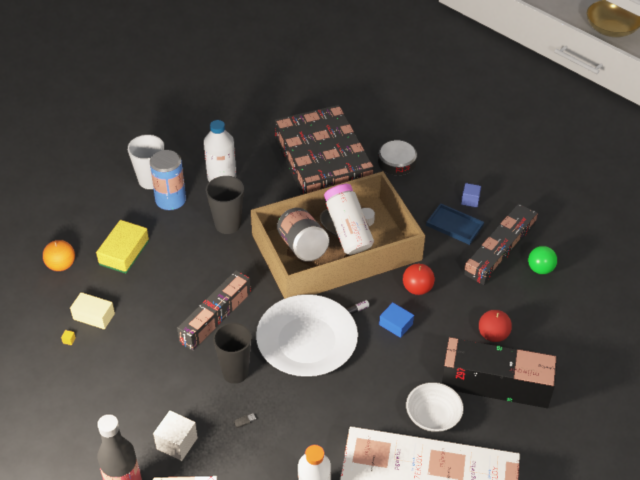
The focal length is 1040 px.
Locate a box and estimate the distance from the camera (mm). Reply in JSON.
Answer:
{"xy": [500, 372], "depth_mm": 1873}

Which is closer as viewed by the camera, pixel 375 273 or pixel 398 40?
pixel 375 273

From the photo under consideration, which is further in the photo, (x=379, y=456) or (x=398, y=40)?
(x=398, y=40)

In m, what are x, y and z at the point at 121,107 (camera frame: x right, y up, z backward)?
(-0.470, 0.314, -2.467)

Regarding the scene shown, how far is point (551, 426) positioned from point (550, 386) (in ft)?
0.27

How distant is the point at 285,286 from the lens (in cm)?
204.3

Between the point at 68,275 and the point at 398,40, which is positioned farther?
the point at 398,40

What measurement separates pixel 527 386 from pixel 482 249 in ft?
1.15

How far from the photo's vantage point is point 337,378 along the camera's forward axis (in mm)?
1953

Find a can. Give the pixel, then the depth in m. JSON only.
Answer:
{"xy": [303, 234], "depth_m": 2.032}

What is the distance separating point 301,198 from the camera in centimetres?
216.6

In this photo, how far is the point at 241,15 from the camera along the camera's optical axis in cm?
271.4

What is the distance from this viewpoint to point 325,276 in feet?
6.76

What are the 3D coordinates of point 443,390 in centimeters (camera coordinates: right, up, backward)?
(22.7, -27.6, -191.0)

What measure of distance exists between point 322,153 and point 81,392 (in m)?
0.73

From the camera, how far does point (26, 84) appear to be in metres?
2.52

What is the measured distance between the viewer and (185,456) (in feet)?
6.04

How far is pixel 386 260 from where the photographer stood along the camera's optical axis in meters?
2.10

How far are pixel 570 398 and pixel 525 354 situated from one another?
125mm
